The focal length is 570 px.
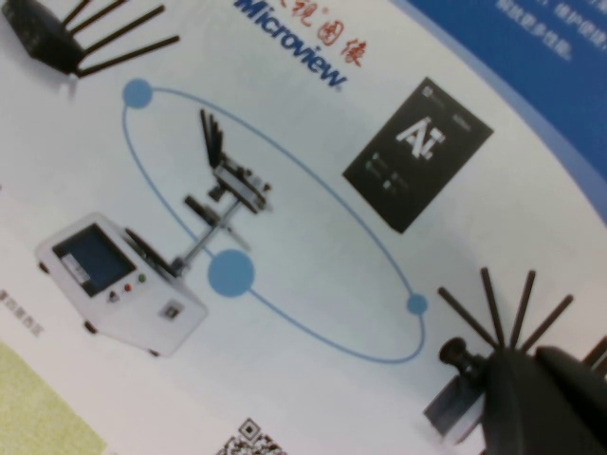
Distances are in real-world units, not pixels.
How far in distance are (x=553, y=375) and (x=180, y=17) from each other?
0.12m

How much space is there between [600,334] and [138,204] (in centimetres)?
10.9

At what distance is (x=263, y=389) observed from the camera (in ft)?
0.43

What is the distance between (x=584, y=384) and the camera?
8.9 cm

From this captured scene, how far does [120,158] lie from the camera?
0.459ft

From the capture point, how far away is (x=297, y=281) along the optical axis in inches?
5.25

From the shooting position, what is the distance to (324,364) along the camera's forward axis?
0.430 feet

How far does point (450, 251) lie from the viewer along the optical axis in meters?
0.13

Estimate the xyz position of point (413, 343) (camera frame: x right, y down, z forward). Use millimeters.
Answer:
(26, 23, 129)

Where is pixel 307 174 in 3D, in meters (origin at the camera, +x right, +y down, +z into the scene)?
(0.002, -0.016, 0.135)

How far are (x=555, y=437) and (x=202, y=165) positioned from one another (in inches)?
3.71

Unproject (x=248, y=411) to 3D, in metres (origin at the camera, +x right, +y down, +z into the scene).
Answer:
(-0.012, 0.039, 0.132)

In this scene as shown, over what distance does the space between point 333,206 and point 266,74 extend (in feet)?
0.12

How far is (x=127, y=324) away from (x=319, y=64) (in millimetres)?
77

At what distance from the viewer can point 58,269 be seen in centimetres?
13.9

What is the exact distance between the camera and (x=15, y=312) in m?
0.14

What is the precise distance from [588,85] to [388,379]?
0.263ft

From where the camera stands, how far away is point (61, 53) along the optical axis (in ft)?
0.47
